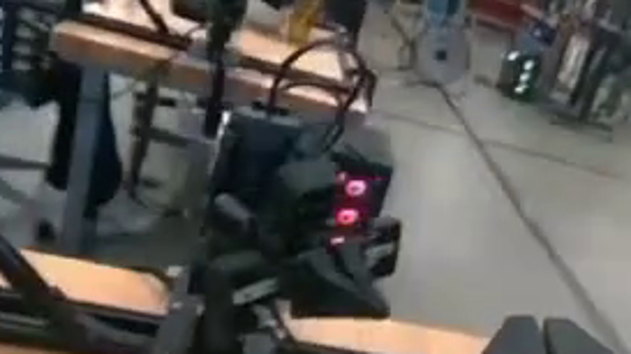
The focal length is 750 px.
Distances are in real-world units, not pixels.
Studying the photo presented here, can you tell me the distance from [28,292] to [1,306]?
52mm

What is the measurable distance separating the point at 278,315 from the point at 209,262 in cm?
10.3

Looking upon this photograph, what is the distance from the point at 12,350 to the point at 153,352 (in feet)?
0.428

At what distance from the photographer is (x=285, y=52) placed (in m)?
2.139

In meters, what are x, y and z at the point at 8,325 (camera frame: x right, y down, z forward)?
(-0.299, 0.149, 0.801)

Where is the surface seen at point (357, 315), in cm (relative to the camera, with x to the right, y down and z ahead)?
(3.6, 11.5, 61.6)

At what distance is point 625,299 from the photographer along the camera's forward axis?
3220 mm

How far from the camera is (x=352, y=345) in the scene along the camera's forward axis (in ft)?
2.954

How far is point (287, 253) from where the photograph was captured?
0.649 meters

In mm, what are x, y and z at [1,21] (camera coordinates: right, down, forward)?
(-738, -367, 2012)

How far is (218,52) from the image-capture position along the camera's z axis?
6.425 ft

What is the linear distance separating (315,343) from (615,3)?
4660mm

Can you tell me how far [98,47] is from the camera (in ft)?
6.109

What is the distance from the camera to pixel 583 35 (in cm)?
496.5

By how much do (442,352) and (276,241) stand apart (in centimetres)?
37.2

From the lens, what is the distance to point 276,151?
670 mm

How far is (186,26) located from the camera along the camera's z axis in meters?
2.082
